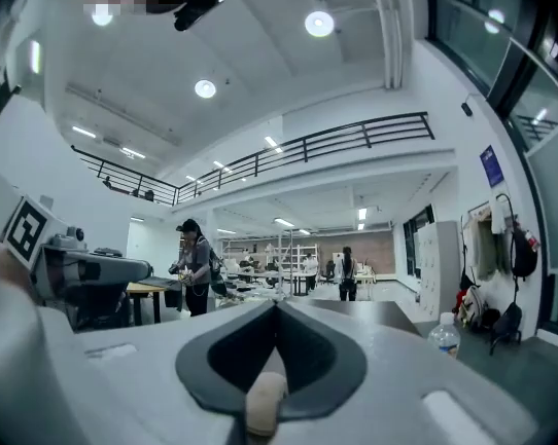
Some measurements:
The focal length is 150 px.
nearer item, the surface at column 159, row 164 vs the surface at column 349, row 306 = surface at column 349, row 306
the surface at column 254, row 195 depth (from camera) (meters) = 3.4
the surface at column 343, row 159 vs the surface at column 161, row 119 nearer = surface at column 343, row 159
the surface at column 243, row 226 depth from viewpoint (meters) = 5.5
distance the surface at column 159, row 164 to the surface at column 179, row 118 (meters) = 3.5
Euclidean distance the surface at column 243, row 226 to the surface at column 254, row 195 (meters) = 2.4
